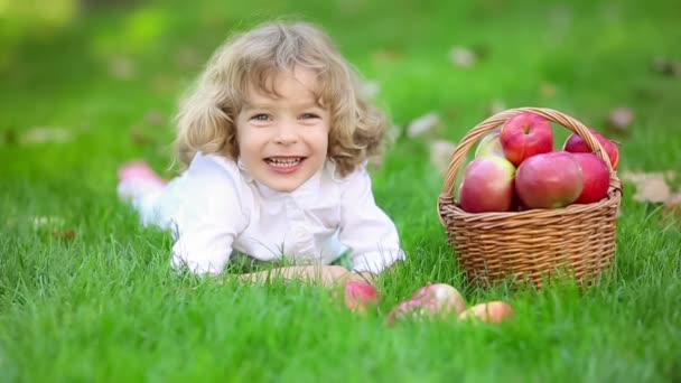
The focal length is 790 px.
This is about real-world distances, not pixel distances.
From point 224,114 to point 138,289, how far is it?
79 cm

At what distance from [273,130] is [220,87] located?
0.30 metres

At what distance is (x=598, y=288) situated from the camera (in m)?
2.18

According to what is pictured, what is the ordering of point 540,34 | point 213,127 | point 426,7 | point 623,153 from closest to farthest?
point 213,127 < point 623,153 < point 540,34 < point 426,7

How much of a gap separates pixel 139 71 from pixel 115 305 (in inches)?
229

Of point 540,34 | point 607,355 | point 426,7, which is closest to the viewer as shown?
point 607,355

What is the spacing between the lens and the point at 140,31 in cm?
880

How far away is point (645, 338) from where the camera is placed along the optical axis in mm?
1833

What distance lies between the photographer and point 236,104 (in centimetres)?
264

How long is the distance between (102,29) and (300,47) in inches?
273

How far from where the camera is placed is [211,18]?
28.3 ft

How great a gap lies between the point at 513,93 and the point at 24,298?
356cm

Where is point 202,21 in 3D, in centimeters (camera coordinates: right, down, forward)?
(-150, -184, 860)

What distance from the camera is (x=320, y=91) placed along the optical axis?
261 cm

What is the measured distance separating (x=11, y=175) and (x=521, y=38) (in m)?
3.92

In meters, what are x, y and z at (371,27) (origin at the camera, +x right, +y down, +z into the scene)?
(0.30, -1.59, 7.71)

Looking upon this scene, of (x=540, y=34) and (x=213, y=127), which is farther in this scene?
(x=540, y=34)

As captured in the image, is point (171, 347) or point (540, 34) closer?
point (171, 347)

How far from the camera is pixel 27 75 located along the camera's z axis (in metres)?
7.73

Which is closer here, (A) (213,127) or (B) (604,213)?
(B) (604,213)

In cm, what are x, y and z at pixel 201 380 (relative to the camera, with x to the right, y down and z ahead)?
(-28, 38, 161)

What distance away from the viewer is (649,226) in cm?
278

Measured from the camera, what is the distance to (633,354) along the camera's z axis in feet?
5.73
